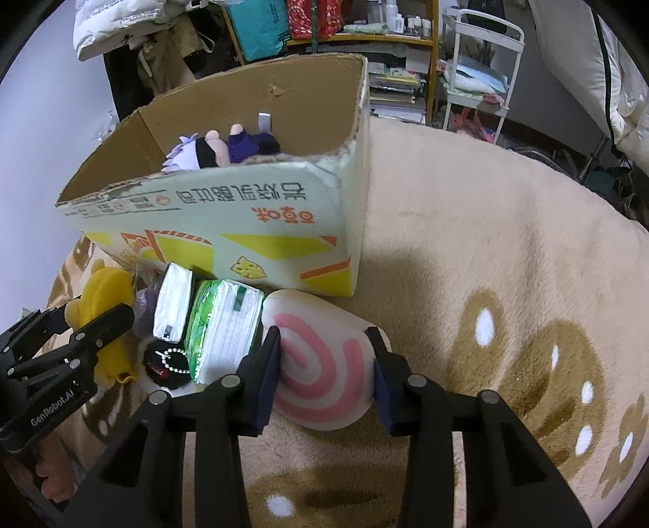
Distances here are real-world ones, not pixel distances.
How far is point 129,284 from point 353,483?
8.02 inches

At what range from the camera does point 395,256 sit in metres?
0.18

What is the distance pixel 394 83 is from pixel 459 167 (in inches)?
27.80

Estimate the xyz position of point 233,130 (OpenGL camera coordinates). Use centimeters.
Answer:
(-8.4, 13.0, -19.8)

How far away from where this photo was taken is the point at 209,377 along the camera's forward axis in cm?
10.8

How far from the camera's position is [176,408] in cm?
6.2

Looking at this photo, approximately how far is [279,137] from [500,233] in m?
0.22

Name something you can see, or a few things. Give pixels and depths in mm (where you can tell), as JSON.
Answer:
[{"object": "bead chain", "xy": [164, 359]}, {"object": "white cart", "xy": [479, 73]}, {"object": "pink swirl", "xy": [324, 360], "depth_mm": 98}, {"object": "rug", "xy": [487, 244], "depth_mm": 174}]

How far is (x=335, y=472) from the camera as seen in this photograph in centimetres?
12.0

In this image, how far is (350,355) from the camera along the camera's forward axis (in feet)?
0.31

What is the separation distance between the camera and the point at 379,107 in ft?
2.52

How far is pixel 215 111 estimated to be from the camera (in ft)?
0.61

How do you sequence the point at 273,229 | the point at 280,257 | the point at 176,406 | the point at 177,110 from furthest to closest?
the point at 177,110 → the point at 280,257 → the point at 273,229 → the point at 176,406

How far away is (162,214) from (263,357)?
0.09 m

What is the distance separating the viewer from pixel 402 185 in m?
0.21

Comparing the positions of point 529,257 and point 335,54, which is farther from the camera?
point 529,257

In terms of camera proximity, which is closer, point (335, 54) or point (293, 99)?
point (335, 54)

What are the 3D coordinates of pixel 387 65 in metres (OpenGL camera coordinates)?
(0.228, 0.721, -0.645)
